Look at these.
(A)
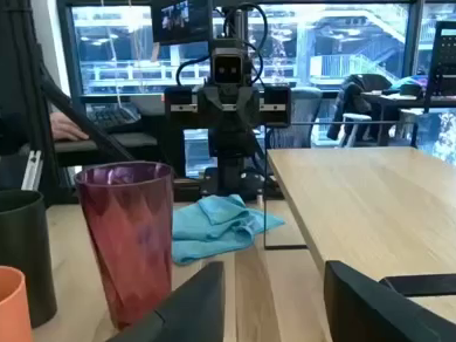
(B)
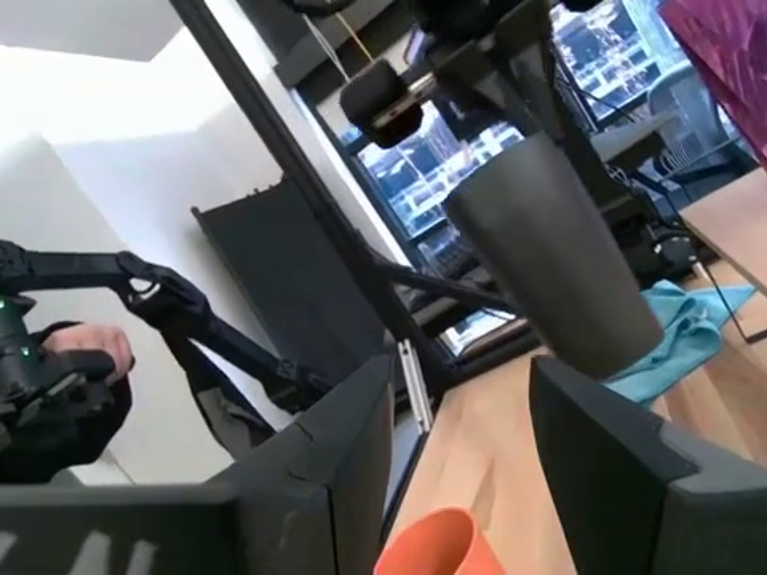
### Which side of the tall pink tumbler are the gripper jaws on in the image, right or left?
Left.

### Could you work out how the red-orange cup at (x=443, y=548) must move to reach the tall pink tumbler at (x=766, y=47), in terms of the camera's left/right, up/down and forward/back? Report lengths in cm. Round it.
21 centimetres to the right, 34 centimetres up, 1 centimetre back.

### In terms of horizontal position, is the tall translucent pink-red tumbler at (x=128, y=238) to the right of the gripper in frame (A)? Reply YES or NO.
NO.

